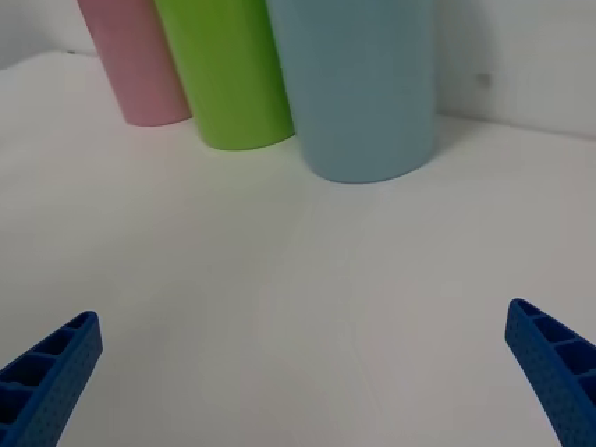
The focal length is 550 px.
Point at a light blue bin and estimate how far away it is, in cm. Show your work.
Location: (354, 28)
Endpoints: (282, 63), (432, 40)
Span in the image = √((432 - 282)² + (63 - 40)²) = 152 px
Physical span ≈ 14.0 cm
Depth = focal length × physical span / span in the image = 550 × 14.0 / 152 = 50.7 cm
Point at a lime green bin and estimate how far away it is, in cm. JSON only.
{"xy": [212, 10], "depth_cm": 55.6}
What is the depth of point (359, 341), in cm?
38.0
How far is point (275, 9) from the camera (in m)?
0.49
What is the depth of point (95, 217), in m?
0.57
